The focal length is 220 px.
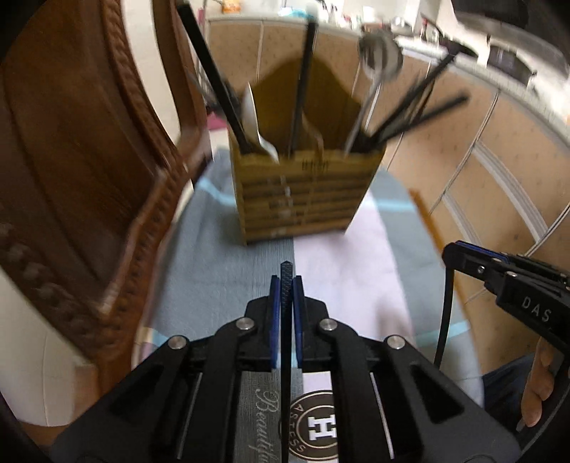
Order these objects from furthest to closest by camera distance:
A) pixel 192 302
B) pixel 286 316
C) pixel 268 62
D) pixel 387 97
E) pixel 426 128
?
pixel 268 62
pixel 387 97
pixel 426 128
pixel 192 302
pixel 286 316

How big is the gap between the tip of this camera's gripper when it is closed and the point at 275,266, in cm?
11.8

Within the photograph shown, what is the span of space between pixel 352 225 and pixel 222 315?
20.1 centimetres

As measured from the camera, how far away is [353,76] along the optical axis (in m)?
1.334

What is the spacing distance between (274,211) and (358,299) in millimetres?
134

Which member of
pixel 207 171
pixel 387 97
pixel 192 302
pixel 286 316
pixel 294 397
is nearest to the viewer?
pixel 286 316

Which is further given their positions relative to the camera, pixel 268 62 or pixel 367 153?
pixel 268 62

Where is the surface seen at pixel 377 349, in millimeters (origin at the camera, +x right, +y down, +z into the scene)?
(33, 44, 64)

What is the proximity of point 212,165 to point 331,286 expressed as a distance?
0.840 ft

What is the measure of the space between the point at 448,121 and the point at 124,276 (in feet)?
3.184

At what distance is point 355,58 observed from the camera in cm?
121.8

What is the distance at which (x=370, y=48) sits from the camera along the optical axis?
16.2 cm

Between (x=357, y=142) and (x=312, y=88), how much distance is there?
0.069 metres

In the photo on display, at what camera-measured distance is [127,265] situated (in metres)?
0.135

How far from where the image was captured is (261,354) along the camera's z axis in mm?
62

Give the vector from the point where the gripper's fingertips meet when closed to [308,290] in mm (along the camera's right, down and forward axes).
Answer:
(25, 36, 101)

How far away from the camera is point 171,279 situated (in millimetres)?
213

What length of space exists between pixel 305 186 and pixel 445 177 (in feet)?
2.488

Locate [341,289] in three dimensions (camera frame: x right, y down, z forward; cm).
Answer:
(6.2, 7.1, 23.4)

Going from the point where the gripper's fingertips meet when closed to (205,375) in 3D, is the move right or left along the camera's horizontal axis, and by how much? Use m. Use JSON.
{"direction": "left", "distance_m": 0.022}

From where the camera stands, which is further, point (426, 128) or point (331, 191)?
point (426, 128)

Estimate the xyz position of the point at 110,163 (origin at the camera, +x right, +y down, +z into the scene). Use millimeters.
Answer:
(-131, -47, 121)

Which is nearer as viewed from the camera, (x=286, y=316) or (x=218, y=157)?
(x=286, y=316)

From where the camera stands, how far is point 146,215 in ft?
0.536

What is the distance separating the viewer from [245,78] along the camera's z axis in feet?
4.365

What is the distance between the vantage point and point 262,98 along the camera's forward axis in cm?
17.5

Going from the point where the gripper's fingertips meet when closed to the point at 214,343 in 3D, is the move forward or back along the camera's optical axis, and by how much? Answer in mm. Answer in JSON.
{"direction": "back", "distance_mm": 68}
